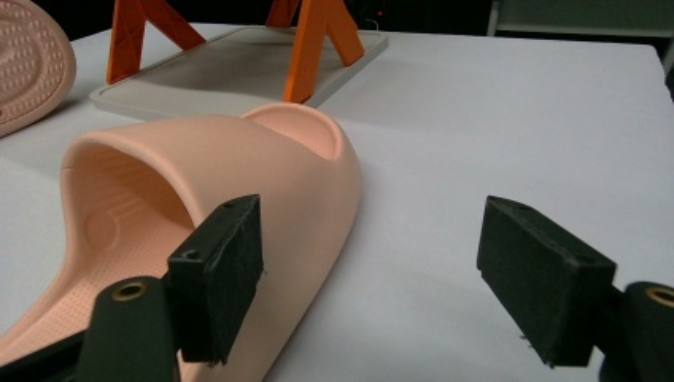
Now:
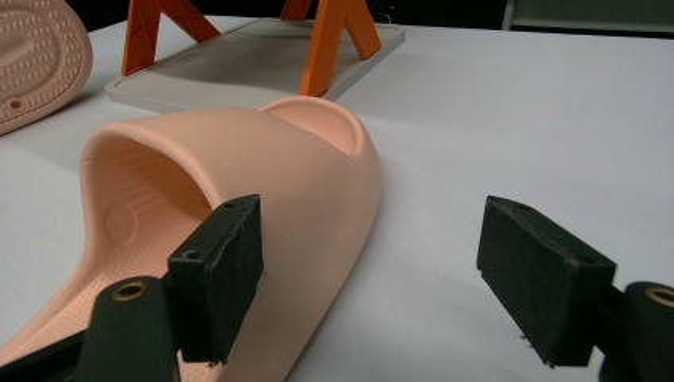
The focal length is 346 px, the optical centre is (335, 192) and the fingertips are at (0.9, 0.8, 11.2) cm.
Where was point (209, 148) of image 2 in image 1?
[188, 155]
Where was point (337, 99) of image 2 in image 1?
[320, 105]
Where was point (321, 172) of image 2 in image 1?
[298, 176]
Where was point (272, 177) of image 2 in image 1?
[252, 182]
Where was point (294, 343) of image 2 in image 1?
[273, 342]
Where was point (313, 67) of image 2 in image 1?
[296, 74]
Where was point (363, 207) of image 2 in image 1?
[341, 210]
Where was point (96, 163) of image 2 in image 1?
[76, 170]
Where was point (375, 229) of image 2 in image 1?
[355, 231]
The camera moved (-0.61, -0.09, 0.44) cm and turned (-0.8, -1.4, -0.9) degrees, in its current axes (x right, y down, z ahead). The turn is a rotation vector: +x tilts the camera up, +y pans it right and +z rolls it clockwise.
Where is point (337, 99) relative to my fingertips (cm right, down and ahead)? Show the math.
Match in image 1: (320, 105)
Lens distortion: small
Corrected for the turn = (320, 105) rotated by (0.8, 1.4, 0.9) degrees = (330, 100)
Parallax in x = 330 - 337 = -7 px, too small to triangulate
Estimated depth: about 30.8 cm
Right of the camera = (x - centre x) * depth / focal length = (337 - 335) * 30.8 / 346 = 0.2 cm
Down from the camera = (y - centre y) * depth / focal length = (99 - 192) * 30.8 / 346 = -8.3 cm
From the fingertips = (right, down, depth) - fingertips = (0.2, -8.3, 30.8) - (0.9, 0.8, 11.2) = (-0.7, -9.1, 19.6) cm
Between the fingers? no
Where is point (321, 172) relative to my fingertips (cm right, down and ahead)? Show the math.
Match in image 1: (298, 176)
Lens distortion: small
Corrected for the turn = (298, 176) rotated by (0.8, 1.4, 0.9) degrees = (307, 171)
Parallax in x = 307 - 321 = -14 px
Pixels from centre = 307 - 335 = -28 px
Depth = (focal length * move right - pixels from centre * move ahead) / parallax = (346 * (-0.61) - (-28) * 0.44) / (-14) = (-211.06 - (-12.32)) / (-14) = -198.74 / (-14) = 14.2 cm
Right of the camera = (x - centre x) * depth / focal length = (321 - 335) * 14.2 / 346 = -0.6 cm
Down from the camera = (y - centre y) * depth / focal length = (172 - 192) * 14.2 / 346 = -0.8 cm
From the fingertips = (right, down, depth) - fingertips = (-0.6, -0.8, 14.2) - (0.9, 0.8, 11.2) = (-1.5, -1.6, 3.0) cm
Between the fingers? no
